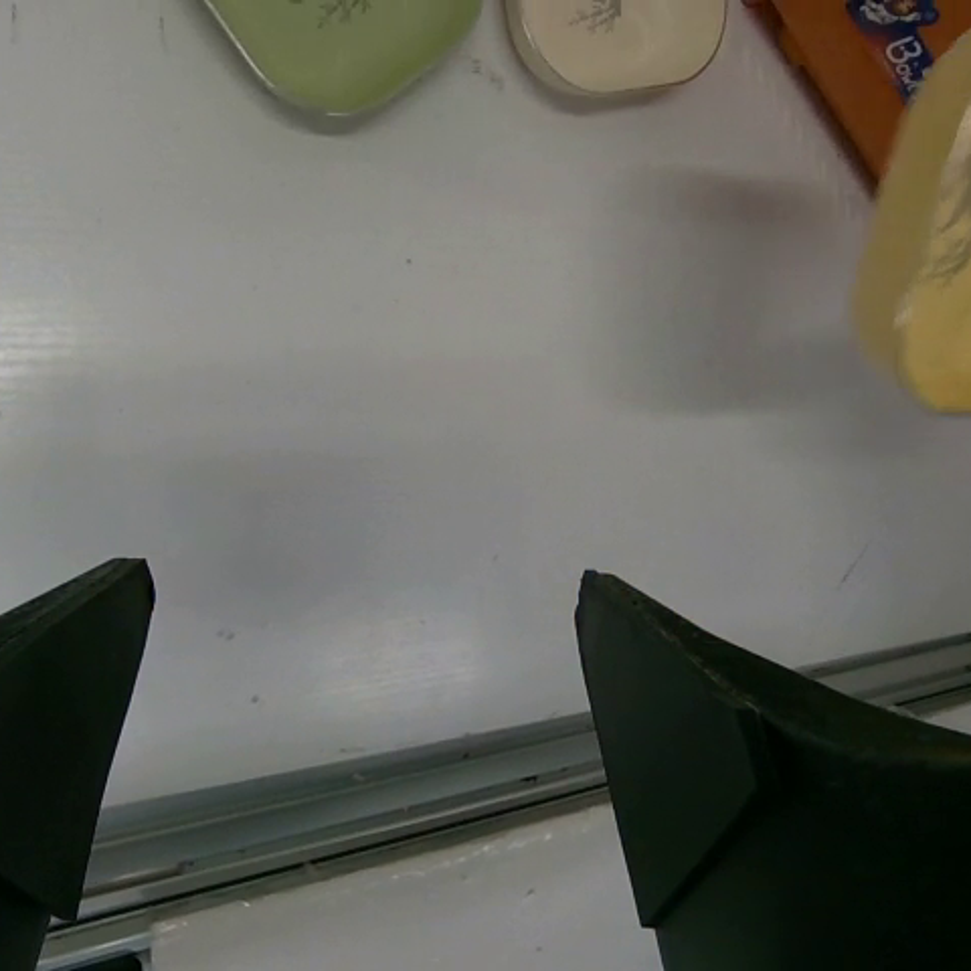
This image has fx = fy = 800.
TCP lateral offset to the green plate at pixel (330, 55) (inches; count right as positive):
-1.1
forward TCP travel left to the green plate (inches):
13.6
